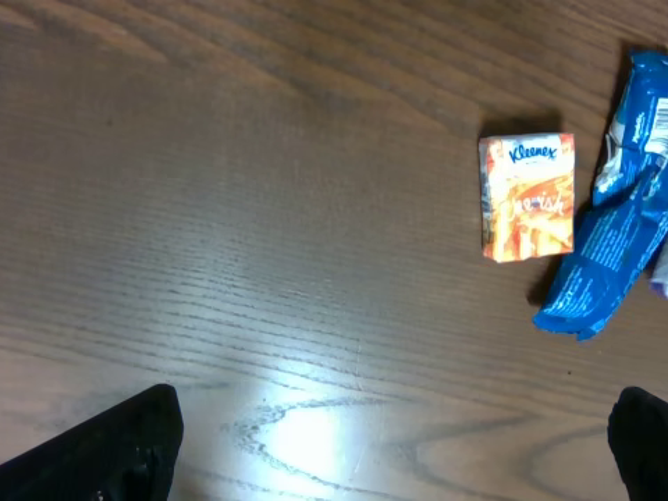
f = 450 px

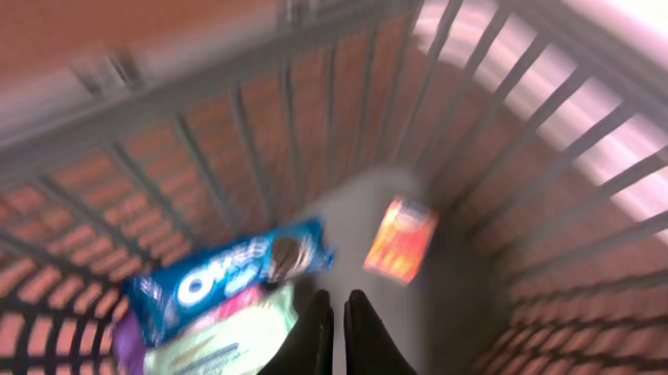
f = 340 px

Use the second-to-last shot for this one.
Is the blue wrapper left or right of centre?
right
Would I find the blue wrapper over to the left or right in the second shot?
left
